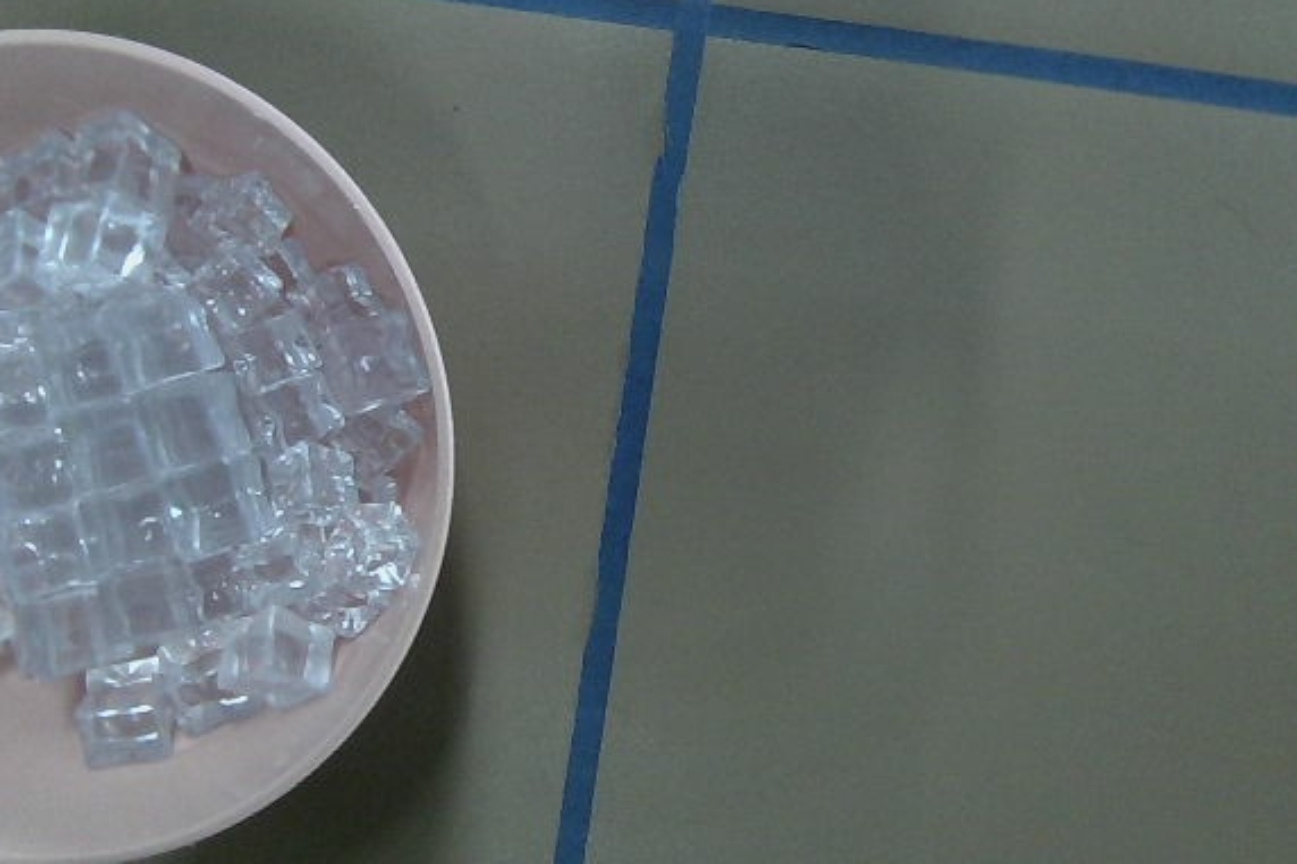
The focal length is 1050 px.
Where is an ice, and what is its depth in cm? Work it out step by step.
Position in the image: (123, 715)
Edges: (113, 664), (134, 759)
Size in pixels = sqrt((134 - 113)^2 + (759 - 664)^2) = 97 px
True size ≈ 2.8 cm
Distance from the camera = focal length * true size / size in pixels = 1050 * 2.8 / 97 = 30.3 cm
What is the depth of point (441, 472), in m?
0.256
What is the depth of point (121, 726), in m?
0.301
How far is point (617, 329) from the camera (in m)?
0.343
